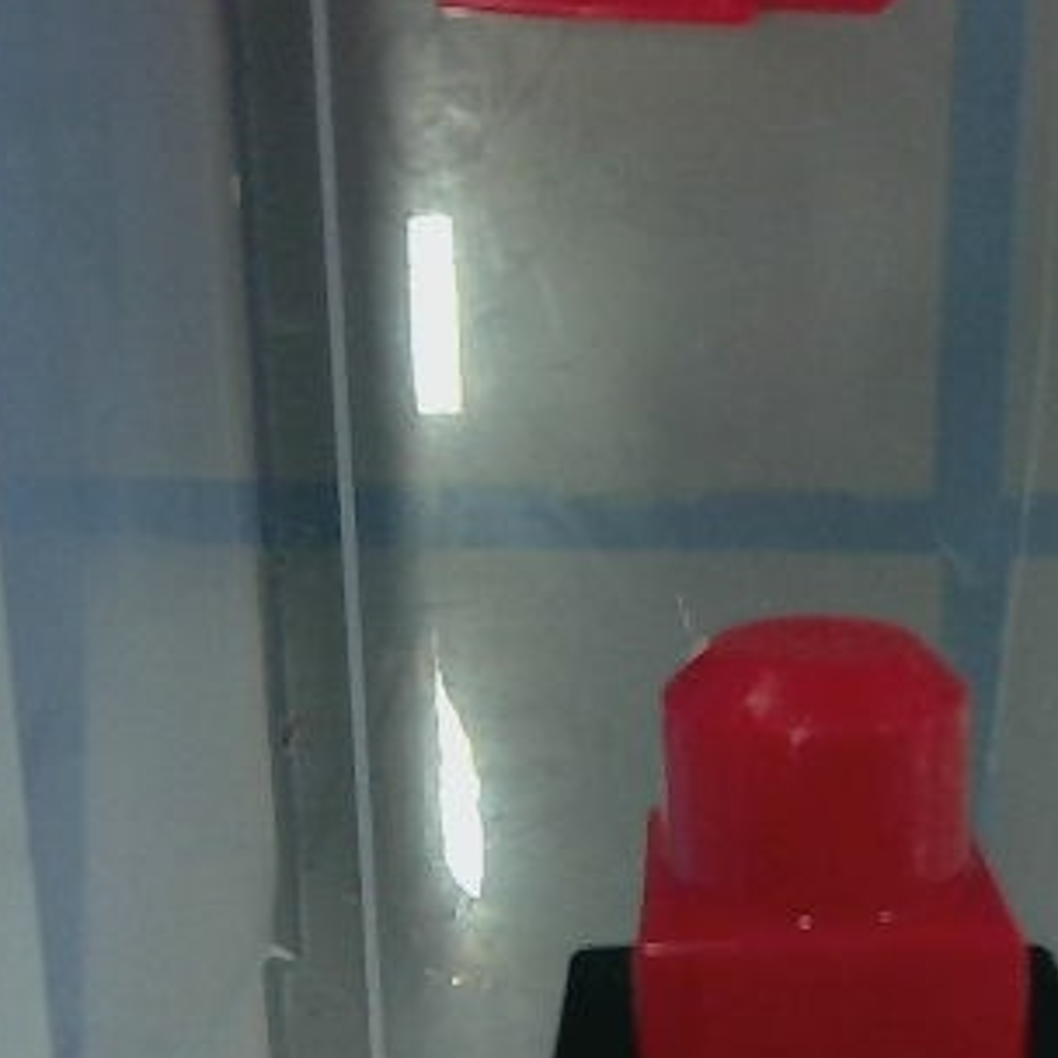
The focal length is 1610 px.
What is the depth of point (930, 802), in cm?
13.3
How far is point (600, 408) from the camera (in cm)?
23.5
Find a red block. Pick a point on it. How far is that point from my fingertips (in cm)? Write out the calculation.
Where the fingertips would meet: pixel (809, 1044), depth ≈ 16.0 cm
Red block: pixel (833, 997), depth ≈ 12.6 cm
Ahead = object depth − fingertip depth = 12.6 − 16.0 = -3.4 cm
Right of the fingertips ≈ -0.1 cm
Down from the fingertips ≈ -1.6 cm
Straight-line distance = √(ahead² + right² + down²) = √((-3.4)² + (-0.1)² + (-1.6)²) = 3.8 cm
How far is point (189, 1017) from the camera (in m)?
0.225
